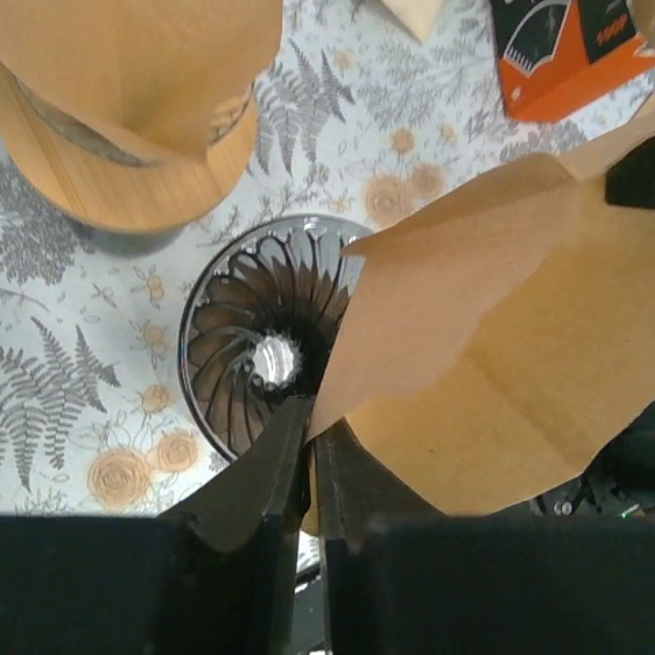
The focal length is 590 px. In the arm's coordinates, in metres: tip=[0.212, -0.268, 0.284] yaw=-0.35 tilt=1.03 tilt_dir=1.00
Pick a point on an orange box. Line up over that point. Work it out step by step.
Orange box: pixel (579, 47)
Where the gripper would land: (217, 404)
Gap right in the image ≈ 0.274 m
Gap up in the image ≈ 0.266 m
Image right, in the arm's axes = (cos(yaw), sin(yaw)) = (cos(-0.35), sin(-0.35)) = (0.939, -0.343)
Image up, in the arm's axes = (-sin(yaw), cos(yaw)) = (0.343, 0.939)
Move = gap right × image right + gap up × image up = 0.274 × (0.939, -0.343) + 0.266 × (0.343, 0.939) = (0.349, 0.156) m
Target = tip + move = (0.212, -0.268) + (0.349, 0.156) = (0.561, -0.112) m
Length of the move = √(0.349² + 0.156²) = 0.382 m
Lined up before the move (within 0.02 m)? 0.382 ≥ 0.02, so no
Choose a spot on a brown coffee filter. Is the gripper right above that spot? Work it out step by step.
Brown coffee filter: pixel (535, 294)
Where the gripper would land: (217, 404)
Gap right in the image ≈ 0.057 m
Gap up in the image ≈ 0.029 m
Image right, in the arm's axes = (cos(yaw), sin(yaw)) = (cos(-0.35), sin(-0.35)) = (0.939, -0.343)
Image up, in the arm's axes = (-sin(yaw), cos(yaw)) = (0.343, 0.939)
Move = gap right × image right + gap up × image up = 0.057 × (0.939, -0.343) + 0.029 × (0.343, 0.939) = (0.063, 0.008) m
Target = tip + move = (0.212, -0.268) + (0.063, 0.008) = (0.275, -0.260) m
Length of the move = √(0.063² + 0.008²) = 0.064 m
Lined up (within 0.02 m)? 0.064 ≥ 0.02, so no
